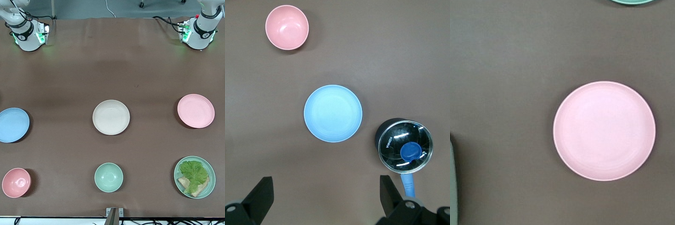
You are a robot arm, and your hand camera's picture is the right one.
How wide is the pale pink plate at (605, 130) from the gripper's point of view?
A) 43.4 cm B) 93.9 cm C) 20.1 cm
C) 20.1 cm
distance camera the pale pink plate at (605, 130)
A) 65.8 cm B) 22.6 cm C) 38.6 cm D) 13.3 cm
A) 65.8 cm
